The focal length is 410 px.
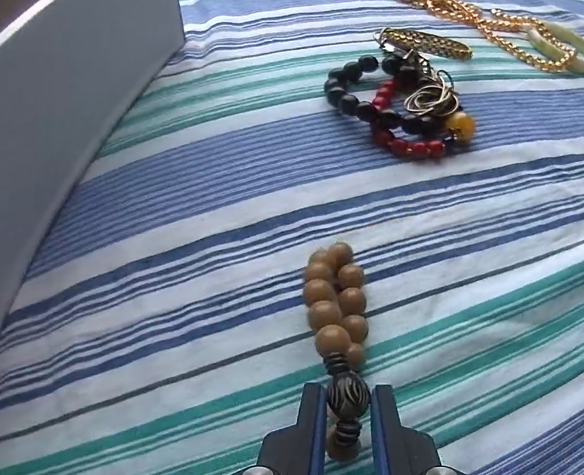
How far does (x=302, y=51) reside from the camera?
0.281 metres

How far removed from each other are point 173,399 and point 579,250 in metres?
0.210

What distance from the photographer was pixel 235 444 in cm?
14.1

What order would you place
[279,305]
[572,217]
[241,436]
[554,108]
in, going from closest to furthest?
1. [241,436]
2. [279,305]
3. [572,217]
4. [554,108]

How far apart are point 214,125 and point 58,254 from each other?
11.3cm

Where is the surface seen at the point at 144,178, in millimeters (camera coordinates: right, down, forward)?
(-81, -34, 217)

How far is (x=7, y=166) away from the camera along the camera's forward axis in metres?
0.160

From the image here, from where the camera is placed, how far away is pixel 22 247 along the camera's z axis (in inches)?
7.13

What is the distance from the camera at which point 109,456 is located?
5.42 inches

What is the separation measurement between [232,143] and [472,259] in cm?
14.1

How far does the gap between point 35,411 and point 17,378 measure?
0.77 inches

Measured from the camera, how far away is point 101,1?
7.42 inches

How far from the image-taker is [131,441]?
0.464ft

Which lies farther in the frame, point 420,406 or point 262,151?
point 262,151

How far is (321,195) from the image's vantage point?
0.204 m

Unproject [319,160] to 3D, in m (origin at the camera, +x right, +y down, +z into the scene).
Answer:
(0.014, -0.041, 0.218)

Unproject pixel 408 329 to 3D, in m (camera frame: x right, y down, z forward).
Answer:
(0.048, 0.038, 0.165)

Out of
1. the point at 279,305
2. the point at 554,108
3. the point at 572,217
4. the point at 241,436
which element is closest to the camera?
the point at 241,436

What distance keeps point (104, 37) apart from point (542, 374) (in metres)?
0.286

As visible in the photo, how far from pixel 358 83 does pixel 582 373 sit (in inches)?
8.49

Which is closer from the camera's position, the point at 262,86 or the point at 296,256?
the point at 296,256

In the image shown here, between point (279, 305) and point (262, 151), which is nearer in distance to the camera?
point (279, 305)

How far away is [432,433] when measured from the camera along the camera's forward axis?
0.140m
